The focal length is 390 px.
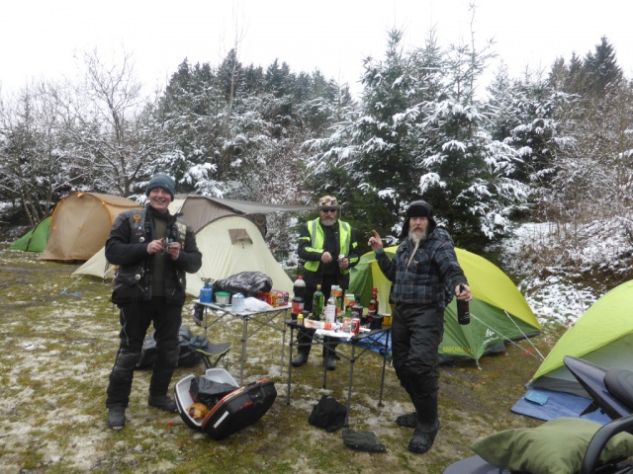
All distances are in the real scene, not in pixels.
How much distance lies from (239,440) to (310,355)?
1.83m

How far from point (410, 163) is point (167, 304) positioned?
21.0ft

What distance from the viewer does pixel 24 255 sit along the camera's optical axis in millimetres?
11266

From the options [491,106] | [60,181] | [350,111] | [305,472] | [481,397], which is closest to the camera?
[305,472]

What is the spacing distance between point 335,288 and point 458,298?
130 centimetres

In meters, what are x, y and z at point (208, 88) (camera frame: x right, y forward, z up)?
(-3.92, 14.28, 5.39)

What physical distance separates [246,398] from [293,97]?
1997 cm

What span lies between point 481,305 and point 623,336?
1.55m

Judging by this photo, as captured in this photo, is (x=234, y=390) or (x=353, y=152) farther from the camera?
(x=353, y=152)

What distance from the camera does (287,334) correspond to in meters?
5.54

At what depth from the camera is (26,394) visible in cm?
331

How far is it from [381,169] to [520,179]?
6.03 metres

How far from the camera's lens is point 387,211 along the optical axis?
7793 mm

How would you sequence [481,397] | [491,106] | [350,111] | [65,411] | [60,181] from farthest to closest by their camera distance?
[60,181] > [350,111] > [491,106] > [481,397] > [65,411]

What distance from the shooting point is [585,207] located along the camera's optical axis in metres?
8.41

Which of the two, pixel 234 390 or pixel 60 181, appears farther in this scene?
pixel 60 181

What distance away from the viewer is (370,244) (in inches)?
125

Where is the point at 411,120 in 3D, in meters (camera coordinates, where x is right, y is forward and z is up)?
(1.94, 8.00, 2.36)

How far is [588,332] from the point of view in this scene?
3477 millimetres

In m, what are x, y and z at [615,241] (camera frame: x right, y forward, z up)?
(5.75, 7.58, -0.09)

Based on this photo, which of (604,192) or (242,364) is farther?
(604,192)

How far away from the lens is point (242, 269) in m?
7.23

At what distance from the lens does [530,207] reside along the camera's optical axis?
980cm
